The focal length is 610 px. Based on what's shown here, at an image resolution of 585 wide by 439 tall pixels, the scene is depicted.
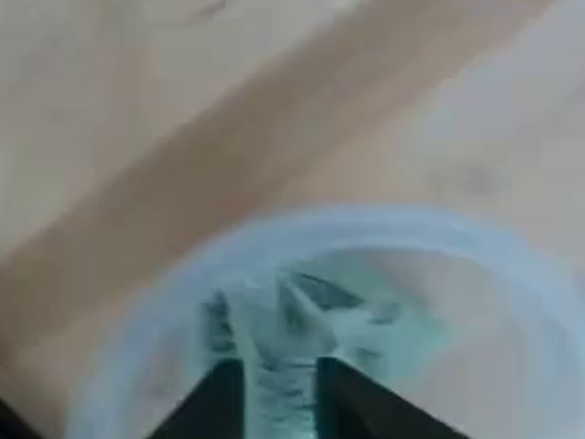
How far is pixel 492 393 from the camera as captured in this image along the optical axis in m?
0.176

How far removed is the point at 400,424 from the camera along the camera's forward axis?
0.255 feet

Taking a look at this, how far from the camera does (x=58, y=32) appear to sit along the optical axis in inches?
5.00

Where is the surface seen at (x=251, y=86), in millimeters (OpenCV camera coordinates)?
(-10, -29, 137)

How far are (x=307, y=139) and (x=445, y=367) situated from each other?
0.249 ft

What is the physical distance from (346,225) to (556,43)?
60 mm

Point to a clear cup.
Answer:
(363, 350)

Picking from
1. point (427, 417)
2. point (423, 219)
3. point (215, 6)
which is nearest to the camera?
point (427, 417)

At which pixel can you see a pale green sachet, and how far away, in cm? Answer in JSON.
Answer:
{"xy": [283, 432], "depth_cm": 13.5}

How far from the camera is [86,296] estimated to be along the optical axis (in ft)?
0.490

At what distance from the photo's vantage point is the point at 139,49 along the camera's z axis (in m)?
0.131

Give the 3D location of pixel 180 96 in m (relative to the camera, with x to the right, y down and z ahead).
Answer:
(-0.025, -0.027, 0.135)

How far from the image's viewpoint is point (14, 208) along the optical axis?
0.139m

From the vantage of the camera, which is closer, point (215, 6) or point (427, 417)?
point (427, 417)

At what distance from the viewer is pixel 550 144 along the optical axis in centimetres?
15.1

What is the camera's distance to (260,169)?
0.471ft

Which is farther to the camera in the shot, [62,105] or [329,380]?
[62,105]

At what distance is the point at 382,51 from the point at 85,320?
97 mm

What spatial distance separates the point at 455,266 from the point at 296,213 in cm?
4.4
